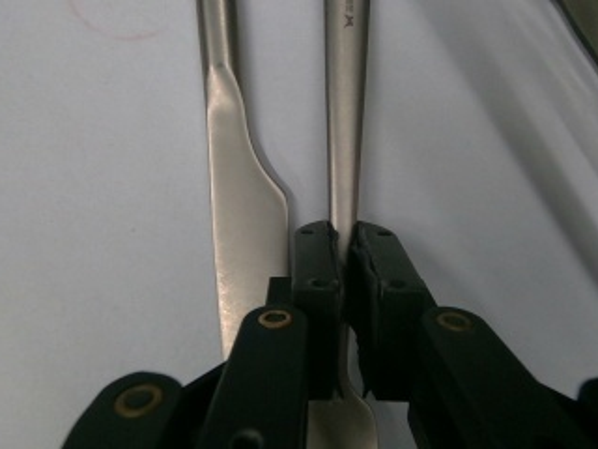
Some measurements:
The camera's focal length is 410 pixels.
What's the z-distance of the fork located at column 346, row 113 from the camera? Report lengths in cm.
10 centimeters
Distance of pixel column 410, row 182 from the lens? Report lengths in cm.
11 centimeters
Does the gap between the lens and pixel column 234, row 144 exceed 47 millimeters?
yes
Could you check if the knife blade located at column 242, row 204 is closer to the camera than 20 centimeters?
yes
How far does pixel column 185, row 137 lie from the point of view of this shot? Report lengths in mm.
113 millimeters
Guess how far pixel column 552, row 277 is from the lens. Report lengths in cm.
11 centimeters
